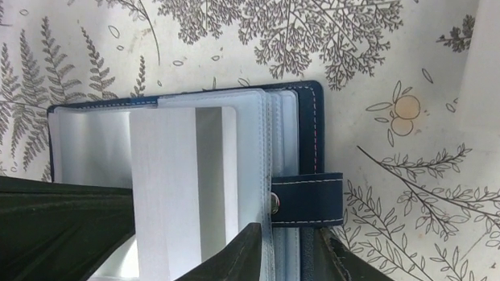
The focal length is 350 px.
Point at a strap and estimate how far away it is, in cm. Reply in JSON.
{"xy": [307, 193], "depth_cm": 14.7}
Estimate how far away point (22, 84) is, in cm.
20.8
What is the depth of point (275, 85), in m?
0.16
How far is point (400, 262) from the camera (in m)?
0.15
